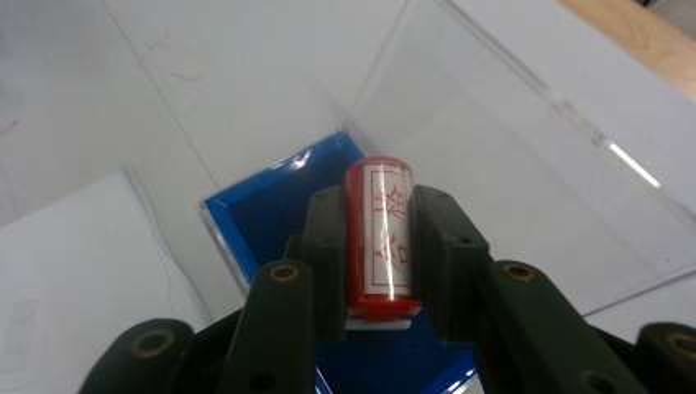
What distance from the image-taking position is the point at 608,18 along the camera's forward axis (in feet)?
1.015

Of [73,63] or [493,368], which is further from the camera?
[73,63]

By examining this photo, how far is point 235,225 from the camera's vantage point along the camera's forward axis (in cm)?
17.0

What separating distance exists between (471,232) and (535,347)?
1.17 inches

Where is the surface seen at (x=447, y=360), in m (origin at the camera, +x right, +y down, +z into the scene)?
(0.042, 0.069, 0.151)

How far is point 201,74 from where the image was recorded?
0.231 meters

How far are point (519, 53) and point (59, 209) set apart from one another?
305mm

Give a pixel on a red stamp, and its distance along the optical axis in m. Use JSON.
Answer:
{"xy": [380, 237], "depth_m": 0.088}

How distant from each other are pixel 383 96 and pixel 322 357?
0.160 meters

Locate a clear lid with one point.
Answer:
[524, 164]

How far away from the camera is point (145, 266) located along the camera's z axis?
0.566 ft

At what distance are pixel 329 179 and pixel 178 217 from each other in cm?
8.2

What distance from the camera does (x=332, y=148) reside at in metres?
0.192

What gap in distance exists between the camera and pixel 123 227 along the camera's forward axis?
180 millimetres

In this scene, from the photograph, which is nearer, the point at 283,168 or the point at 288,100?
the point at 283,168

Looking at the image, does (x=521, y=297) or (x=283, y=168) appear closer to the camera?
(x=521, y=297)

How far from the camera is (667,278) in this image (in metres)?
0.189

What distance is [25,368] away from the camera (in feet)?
0.494

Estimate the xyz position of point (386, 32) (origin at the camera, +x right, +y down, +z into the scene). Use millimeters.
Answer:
(29, -120, 260)
